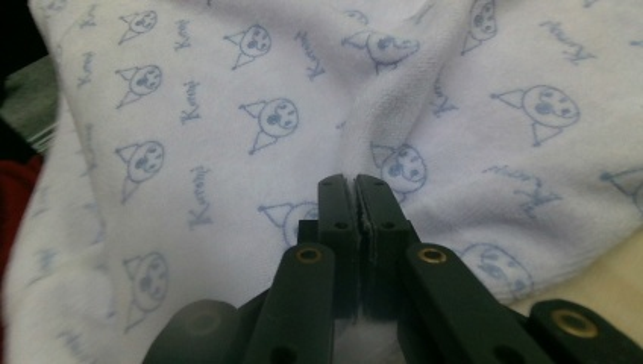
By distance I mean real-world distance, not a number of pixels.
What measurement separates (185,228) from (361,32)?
115mm

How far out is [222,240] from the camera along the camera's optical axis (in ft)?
0.386

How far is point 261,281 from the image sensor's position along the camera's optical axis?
0.109 m

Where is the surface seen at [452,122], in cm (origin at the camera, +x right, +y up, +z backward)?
(5.1, 2.3, -12.7)

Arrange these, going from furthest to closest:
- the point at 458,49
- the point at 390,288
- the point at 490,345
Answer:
the point at 458,49 → the point at 390,288 → the point at 490,345

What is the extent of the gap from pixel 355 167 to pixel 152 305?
85mm

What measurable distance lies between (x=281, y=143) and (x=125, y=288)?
0.080 m

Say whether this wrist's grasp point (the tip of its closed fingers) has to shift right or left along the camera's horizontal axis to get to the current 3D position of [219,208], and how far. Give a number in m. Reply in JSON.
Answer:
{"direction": "left", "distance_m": 0.047}

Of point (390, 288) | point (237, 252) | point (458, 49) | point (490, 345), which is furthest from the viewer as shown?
point (458, 49)

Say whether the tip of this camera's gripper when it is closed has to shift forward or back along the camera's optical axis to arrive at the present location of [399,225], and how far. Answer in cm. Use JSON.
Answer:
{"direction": "back", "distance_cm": 3.5}

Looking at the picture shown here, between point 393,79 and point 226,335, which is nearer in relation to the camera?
point 226,335

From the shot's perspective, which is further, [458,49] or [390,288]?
[458,49]

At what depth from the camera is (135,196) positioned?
0.441ft

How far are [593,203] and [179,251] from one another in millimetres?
134

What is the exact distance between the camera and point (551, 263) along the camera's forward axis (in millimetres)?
91

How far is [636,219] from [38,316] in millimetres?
198

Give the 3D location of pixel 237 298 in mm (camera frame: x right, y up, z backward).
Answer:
(-27, -37, -105)

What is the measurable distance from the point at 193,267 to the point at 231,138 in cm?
5.7

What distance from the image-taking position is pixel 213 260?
0.115 m

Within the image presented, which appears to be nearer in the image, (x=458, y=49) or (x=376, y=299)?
(x=376, y=299)

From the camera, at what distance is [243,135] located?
0.473 ft

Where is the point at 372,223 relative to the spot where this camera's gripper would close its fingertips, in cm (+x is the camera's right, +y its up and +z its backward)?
(0.4, -0.4, 3.3)

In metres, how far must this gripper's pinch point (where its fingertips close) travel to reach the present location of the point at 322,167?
0.022

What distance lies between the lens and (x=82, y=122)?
0.541 feet

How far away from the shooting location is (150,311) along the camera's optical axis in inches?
4.41

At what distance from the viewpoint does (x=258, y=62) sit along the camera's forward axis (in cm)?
16.7

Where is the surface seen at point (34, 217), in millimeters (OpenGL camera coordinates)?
(-144, -18, -164)
